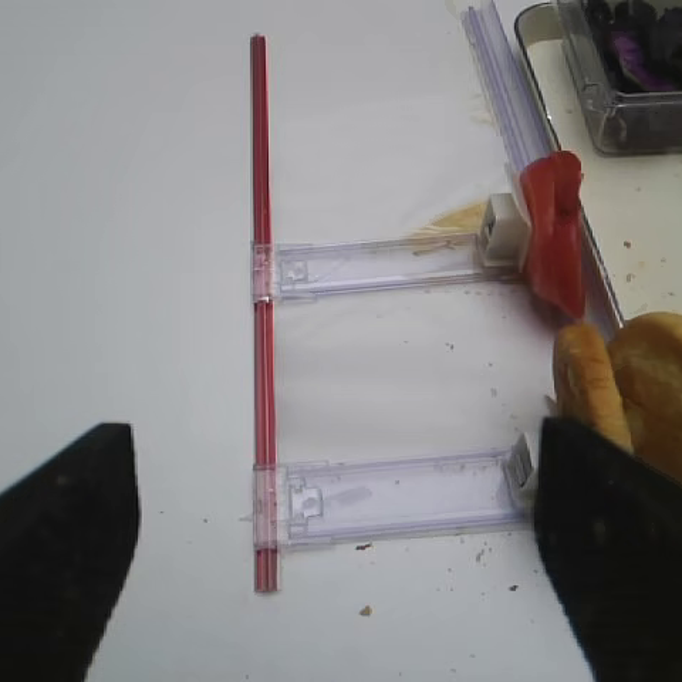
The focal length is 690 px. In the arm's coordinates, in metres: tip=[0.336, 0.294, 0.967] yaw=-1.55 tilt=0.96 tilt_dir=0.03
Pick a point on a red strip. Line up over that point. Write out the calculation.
Red strip: at (266, 436)
Where the gripper would land: (338, 652)
Offset right in the image ≈ -0.034 m
Offset up in the image ≈ 0.098 m
Image right, in the arm's axes = (cos(yaw), sin(yaw)) = (cos(-1.55), sin(-1.55)) = (0.021, -1.000)
Image up, in the arm's axes = (-sin(yaw), cos(yaw)) = (1.000, 0.021)
Move = offset right × image right + offset up × image up = -0.034 × (0.021, -1.000) + 0.098 × (1.000, 0.021) = (0.097, 0.036) m
Goal = tip + move = (0.336, 0.294) + (0.097, 0.036) = (0.433, 0.330) m
Distance to move = √(0.097² + 0.036²) = 0.103 m
Lined up already (within 0.02 m)? 0.103 ≥ 0.02, so no
